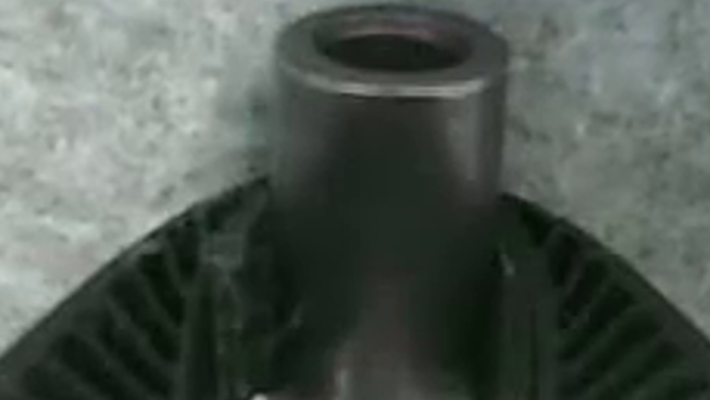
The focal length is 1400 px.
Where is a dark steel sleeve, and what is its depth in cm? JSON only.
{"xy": [389, 119], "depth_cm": 10.1}
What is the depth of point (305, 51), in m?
0.106
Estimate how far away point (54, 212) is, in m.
0.120
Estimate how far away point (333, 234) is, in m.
0.105
